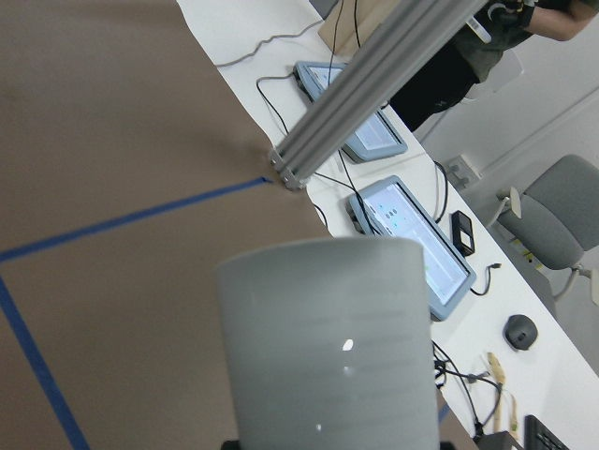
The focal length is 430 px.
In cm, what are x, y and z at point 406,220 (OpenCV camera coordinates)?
(22.7, -0.6, 92.5)

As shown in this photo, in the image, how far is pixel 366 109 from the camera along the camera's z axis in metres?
0.527

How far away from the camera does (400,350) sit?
116mm

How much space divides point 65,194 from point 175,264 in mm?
130

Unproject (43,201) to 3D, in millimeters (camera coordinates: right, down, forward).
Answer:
(-249, -22, 419)

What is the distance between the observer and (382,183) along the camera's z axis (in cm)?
94.8

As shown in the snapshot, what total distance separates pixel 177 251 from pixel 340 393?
1.292ft

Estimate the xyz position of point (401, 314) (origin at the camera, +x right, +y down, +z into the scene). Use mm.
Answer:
(28, 25, 119)

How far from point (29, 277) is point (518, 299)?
106.6cm

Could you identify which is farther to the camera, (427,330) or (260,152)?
(260,152)

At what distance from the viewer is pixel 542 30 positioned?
1.228m

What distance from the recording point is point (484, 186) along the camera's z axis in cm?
238.2

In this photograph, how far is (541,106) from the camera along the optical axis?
6.778 feet

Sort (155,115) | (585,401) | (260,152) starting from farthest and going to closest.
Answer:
1. (585,401)
2. (260,152)
3. (155,115)

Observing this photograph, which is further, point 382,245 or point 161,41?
point 161,41

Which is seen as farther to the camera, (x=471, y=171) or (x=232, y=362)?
(x=471, y=171)

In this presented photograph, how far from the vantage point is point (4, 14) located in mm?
511

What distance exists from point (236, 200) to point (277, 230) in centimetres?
6.8

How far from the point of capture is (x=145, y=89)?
1.898ft

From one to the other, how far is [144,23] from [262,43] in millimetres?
431

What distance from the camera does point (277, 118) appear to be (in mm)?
906

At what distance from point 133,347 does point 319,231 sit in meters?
0.310

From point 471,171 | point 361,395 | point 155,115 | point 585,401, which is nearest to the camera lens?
point 361,395
